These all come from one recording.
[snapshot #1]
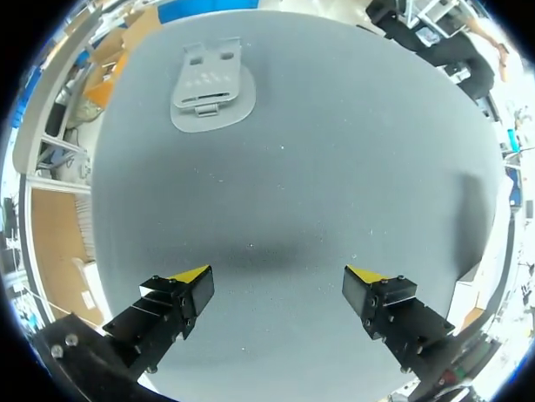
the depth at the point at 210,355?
13.6 centimetres
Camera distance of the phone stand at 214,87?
13.0 centimetres
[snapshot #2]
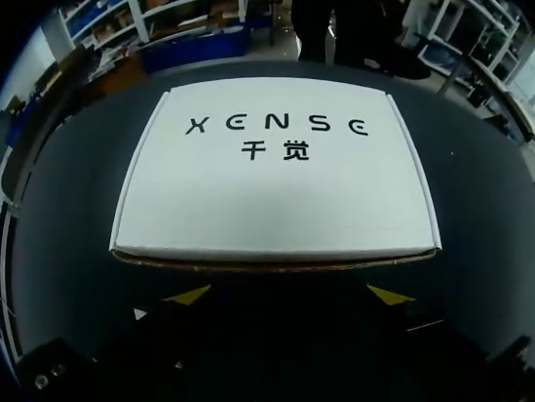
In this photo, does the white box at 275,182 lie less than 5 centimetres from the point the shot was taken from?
No
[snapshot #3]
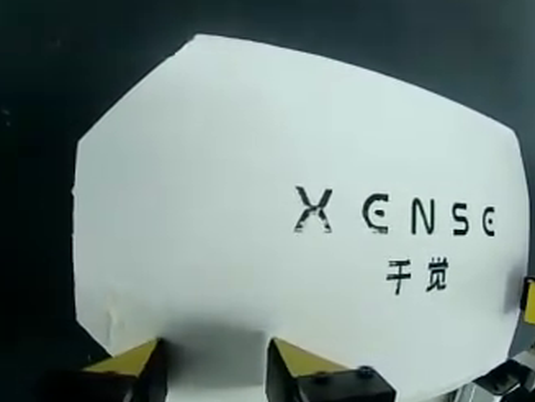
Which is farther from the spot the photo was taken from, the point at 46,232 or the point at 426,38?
The point at 426,38
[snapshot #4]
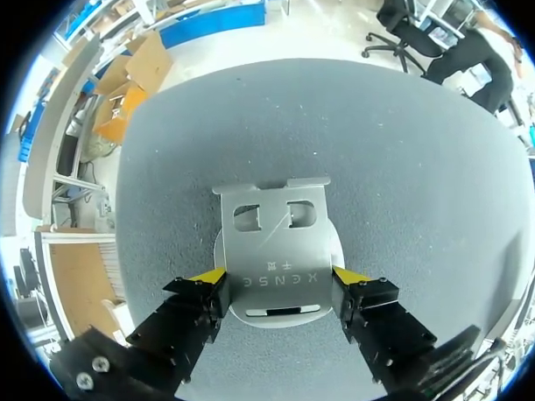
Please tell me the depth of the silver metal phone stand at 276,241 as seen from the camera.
10.2 centimetres
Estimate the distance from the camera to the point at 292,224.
10.6 centimetres
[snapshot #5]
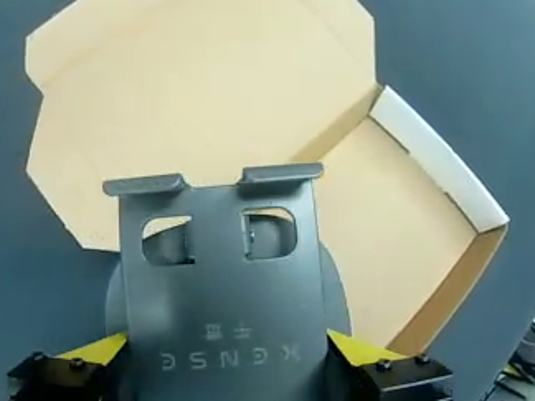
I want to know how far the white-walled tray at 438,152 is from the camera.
24.4 centimetres
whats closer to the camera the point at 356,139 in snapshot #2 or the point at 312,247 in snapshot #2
The point at 312,247 in snapshot #2
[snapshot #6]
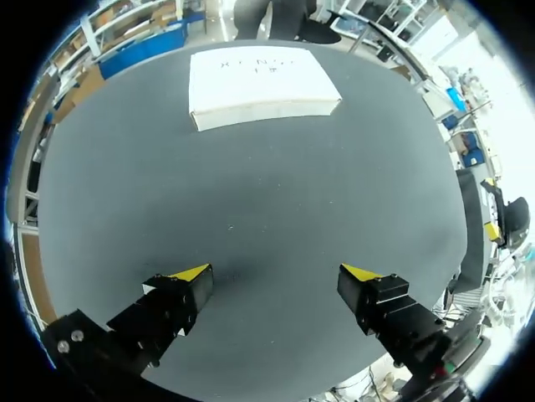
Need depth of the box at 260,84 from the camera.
19.3 centimetres
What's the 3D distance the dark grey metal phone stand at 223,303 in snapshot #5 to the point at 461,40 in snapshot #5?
39.0 centimetres
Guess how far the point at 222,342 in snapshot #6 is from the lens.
16.3 centimetres
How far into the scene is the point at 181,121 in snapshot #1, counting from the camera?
15.0 centimetres
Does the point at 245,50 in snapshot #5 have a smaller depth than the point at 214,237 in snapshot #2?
No
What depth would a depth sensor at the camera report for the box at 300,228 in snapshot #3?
13.0 centimetres
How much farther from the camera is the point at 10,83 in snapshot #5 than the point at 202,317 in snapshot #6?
10.2 centimetres
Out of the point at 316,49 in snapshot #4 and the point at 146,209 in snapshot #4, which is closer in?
The point at 146,209 in snapshot #4
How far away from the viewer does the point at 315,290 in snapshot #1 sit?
14.9 centimetres
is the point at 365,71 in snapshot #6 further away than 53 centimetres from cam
No
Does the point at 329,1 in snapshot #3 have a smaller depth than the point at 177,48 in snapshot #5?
Yes
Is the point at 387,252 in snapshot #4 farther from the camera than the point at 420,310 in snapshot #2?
Yes
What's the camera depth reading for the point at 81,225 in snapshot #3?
13.4 centimetres
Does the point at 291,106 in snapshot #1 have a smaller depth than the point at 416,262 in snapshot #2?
No
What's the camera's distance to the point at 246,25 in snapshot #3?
15.8 centimetres
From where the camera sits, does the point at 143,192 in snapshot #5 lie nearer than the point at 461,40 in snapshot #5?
Yes
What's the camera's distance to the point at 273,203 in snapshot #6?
20.7 centimetres
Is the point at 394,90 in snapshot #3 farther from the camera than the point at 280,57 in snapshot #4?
No
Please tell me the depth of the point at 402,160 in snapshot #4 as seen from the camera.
12.7 centimetres
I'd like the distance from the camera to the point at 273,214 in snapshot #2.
10.2 centimetres
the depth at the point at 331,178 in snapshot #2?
11.9 centimetres
